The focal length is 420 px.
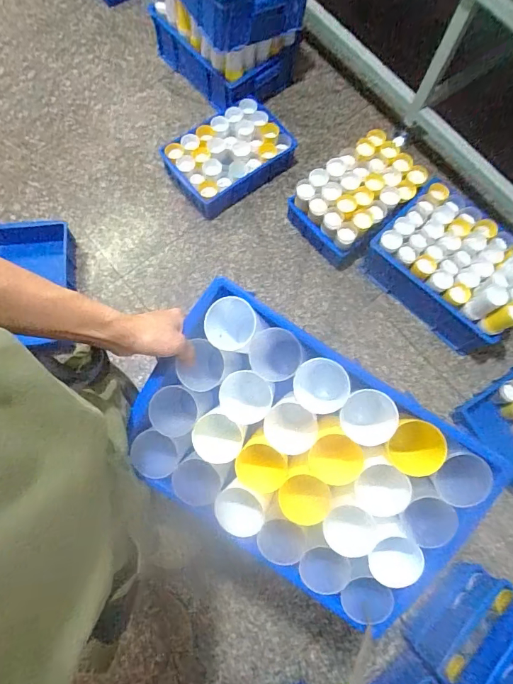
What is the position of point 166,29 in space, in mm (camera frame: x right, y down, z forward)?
(-323, -1118, 1518)

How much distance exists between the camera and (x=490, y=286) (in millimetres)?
1137

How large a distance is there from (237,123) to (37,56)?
33.07 inches

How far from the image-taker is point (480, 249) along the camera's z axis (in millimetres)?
1235

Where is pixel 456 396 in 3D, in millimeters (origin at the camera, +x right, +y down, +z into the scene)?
(610, 166, 1273)

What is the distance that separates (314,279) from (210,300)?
0.955 metres

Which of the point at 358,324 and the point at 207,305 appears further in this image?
the point at 358,324

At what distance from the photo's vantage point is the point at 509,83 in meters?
1.261

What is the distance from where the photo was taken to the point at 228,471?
0.547 meters

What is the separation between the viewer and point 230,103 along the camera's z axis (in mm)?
1514

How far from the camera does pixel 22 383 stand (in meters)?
0.235

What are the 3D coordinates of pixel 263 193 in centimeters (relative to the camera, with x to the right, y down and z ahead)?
(2.6, -51.7, 147.1)

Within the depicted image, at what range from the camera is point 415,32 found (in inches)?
55.66

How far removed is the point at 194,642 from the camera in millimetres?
1097

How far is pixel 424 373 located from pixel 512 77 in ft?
2.975

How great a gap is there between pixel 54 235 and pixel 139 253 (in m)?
0.265

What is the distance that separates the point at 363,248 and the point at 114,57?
1260 mm

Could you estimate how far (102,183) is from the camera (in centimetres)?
147.9

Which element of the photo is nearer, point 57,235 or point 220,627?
point 220,627

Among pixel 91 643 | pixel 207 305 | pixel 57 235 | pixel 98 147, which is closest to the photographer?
pixel 207 305

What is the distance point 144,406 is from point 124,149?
131.1cm

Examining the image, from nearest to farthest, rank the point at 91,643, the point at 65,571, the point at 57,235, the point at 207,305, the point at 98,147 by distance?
the point at 65,571
the point at 207,305
the point at 91,643
the point at 57,235
the point at 98,147

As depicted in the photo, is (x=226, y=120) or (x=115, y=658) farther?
(x=226, y=120)
